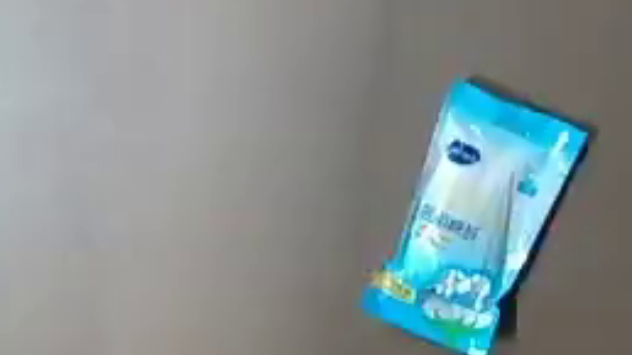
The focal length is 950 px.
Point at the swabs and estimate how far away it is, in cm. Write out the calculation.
Location: (478, 214)
Edge pixels: (424, 337), (526, 101)
Size in the image = √((526 - 424)² + (337 - 101)²) = 257 px
True size ≈ 17.7 cm
Distance from the camera = focal length · true size / size in the image = 950 · 17.7 / 257 = 65.4 cm
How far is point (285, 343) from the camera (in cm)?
68.8
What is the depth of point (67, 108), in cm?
66.2
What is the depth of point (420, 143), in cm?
63.9
